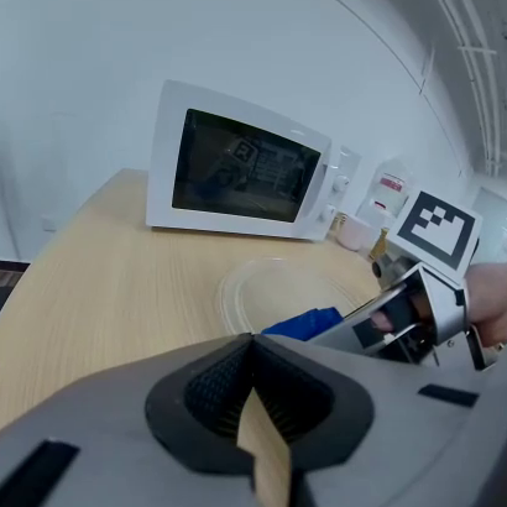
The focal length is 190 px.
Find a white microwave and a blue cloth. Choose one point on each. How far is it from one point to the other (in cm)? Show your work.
White microwave: pixel (233, 165), depth ≈ 31.9 cm
Blue cloth: pixel (307, 325), depth ≈ 15.5 cm
Gap across the image ≈ 22.7 cm
Depth gap = 31.9 − 15.5 = 16.4 cm
Distance = √(gap across the image² + depth gap²) = √(22.7² + 16.4²) = 28.0 cm
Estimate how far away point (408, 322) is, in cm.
11.0
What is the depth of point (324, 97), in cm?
96.8
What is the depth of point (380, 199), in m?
1.450
